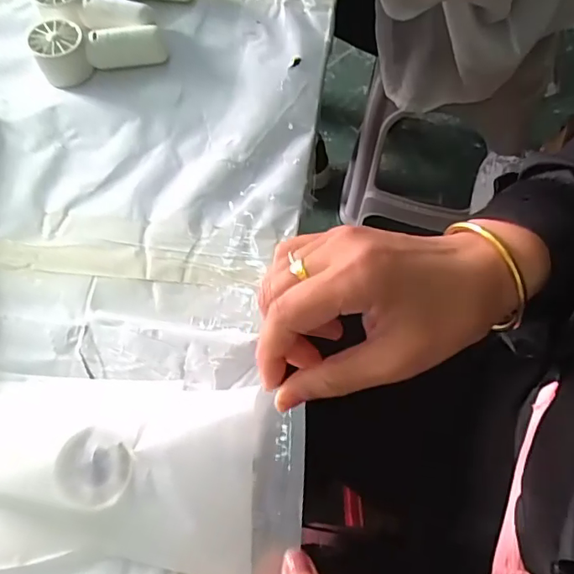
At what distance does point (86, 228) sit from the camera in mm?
382

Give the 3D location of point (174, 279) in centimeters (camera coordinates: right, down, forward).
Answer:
(-7.9, -0.6, 36.3)

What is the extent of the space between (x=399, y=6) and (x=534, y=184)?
343 mm

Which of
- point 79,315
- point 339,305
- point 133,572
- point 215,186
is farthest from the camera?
point 215,186

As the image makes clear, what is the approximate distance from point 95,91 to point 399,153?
39.05 inches

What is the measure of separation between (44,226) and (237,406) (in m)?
0.214

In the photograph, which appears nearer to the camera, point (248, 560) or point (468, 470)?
point (248, 560)

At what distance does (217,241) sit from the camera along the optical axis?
0.375 m

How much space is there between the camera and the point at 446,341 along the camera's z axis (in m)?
0.256

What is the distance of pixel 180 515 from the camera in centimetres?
26.5

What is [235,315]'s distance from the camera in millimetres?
348

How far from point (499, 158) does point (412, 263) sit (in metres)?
0.717

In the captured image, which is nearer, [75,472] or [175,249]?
[75,472]

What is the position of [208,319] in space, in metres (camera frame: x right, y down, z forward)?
(-0.053, 0.022, 0.349)

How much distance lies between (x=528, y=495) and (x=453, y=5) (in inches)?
21.40

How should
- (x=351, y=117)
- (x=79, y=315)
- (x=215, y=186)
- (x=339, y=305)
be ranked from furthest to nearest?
1. (x=351, y=117)
2. (x=215, y=186)
3. (x=79, y=315)
4. (x=339, y=305)

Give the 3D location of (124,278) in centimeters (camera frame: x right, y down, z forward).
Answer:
(-11.4, -0.6, 36.3)

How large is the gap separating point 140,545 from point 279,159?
28.1 cm

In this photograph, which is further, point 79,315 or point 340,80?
point 340,80

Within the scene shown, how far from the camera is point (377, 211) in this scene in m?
1.121

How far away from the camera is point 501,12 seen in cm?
63.1

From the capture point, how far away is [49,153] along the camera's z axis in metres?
0.413

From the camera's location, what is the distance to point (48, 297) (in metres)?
0.359
